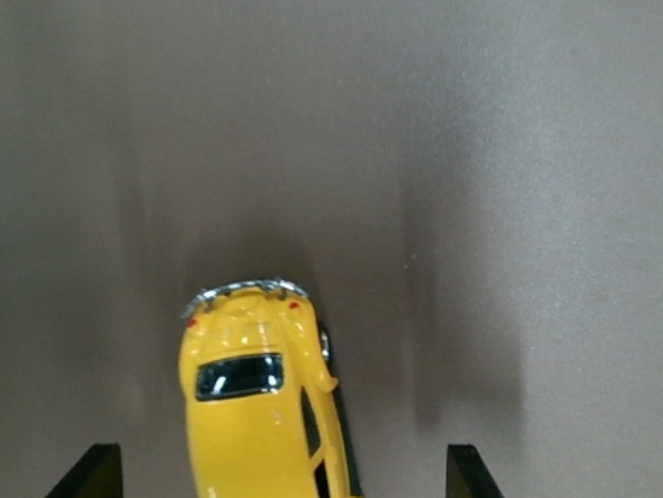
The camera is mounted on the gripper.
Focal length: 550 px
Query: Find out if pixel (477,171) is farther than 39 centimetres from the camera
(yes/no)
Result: No.
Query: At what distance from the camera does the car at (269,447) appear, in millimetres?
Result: 136 millimetres.
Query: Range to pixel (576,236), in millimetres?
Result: 167 millimetres.
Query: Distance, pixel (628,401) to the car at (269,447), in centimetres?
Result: 11.4 centimetres.
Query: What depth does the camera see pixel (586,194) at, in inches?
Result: 6.5 inches.
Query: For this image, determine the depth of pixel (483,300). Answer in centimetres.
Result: 17.3 centimetres.
